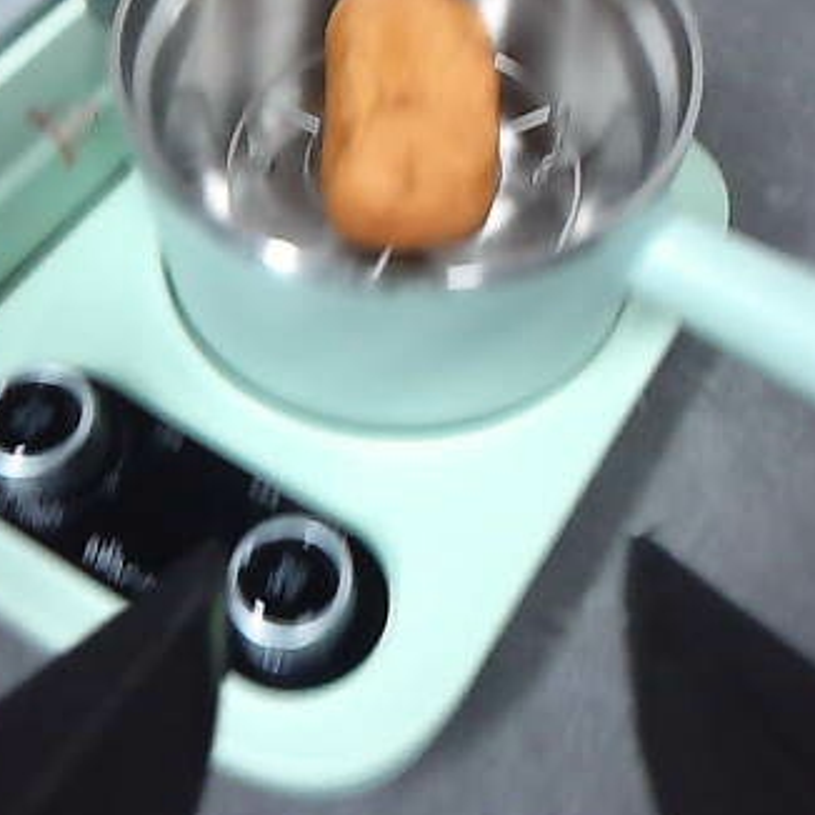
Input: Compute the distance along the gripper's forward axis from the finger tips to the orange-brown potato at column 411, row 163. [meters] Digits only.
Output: 0.179
